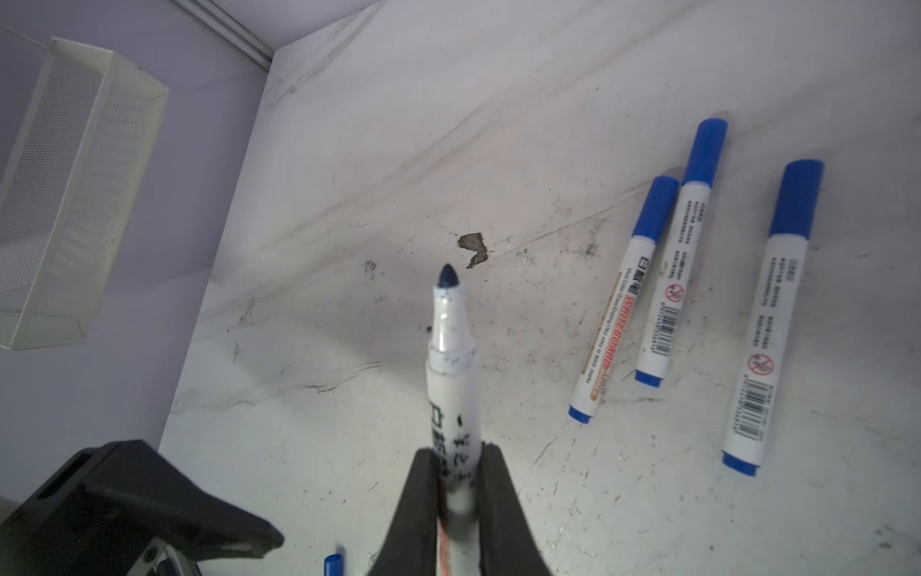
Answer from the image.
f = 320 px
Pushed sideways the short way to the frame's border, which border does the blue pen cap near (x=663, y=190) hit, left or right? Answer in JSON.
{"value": "right"}
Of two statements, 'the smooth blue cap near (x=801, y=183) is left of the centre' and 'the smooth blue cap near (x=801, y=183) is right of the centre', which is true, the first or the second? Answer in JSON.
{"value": "the second"}
